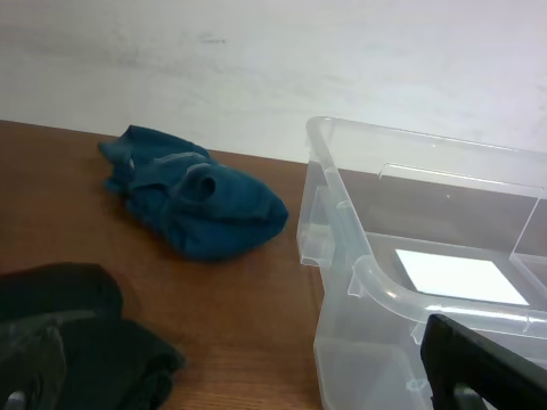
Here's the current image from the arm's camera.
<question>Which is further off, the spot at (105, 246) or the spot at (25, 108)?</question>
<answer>The spot at (25, 108).</answer>
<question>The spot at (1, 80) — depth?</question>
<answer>About 54.8 cm.</answer>
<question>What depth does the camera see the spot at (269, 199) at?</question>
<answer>About 38.5 cm.</answer>
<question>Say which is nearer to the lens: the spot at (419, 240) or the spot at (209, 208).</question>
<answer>The spot at (209, 208).</answer>
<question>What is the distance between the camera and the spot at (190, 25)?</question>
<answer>About 52.8 cm.</answer>
